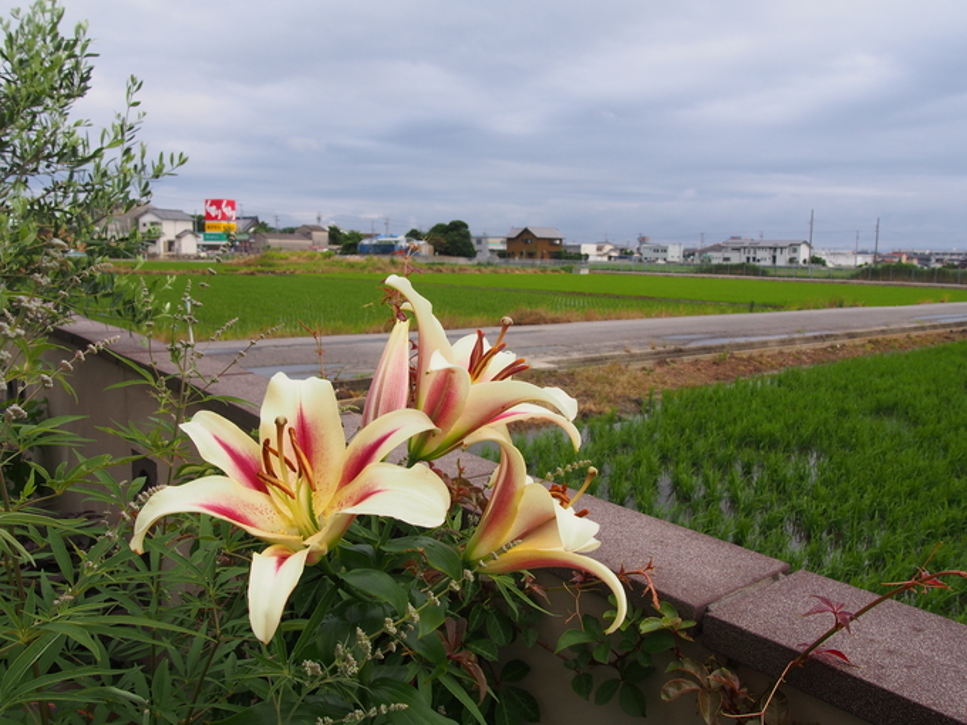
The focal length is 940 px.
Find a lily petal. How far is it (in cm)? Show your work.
Location: (218, 506)
Endpoints: (145, 503), (287, 519)
Size in pixels = √((287 − 145)² + (519 − 503)²) = 143 px
True size ≈ 9.2 cm
Distance from the camera = focal length × true size ÷ size in pixels = 940 × 9.2 ÷ 143 = 60.5 cm
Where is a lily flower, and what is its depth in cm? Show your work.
Location: (299, 484)
Endpoints: (134, 526), (433, 427)
Size in pixels = √((433 − 134)² + (526 − 427)²) = 315 px
True size ≈ 20.7 cm
Distance from the camera = focal length × true size ÷ size in pixels = 940 × 20.7 ÷ 315 = 61.8 cm
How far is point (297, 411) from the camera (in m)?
0.639
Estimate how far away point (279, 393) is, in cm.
63.8
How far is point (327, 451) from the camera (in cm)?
63.6
